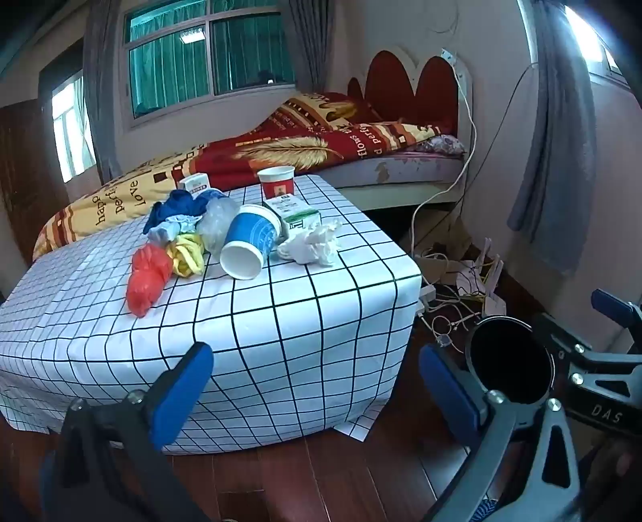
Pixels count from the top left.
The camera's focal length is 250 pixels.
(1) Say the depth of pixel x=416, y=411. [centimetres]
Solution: 52.3 cm.
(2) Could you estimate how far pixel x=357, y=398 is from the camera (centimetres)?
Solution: 36.7 cm.
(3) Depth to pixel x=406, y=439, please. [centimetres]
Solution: 46.7 cm.
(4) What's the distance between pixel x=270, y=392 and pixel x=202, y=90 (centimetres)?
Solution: 235.4 cm.
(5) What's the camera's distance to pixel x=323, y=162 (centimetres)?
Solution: 71.7 cm.
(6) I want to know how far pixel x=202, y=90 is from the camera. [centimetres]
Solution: 154.2 cm.
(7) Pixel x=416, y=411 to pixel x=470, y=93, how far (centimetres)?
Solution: 121.0 cm.
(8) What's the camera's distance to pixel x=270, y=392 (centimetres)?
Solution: 31.9 cm.
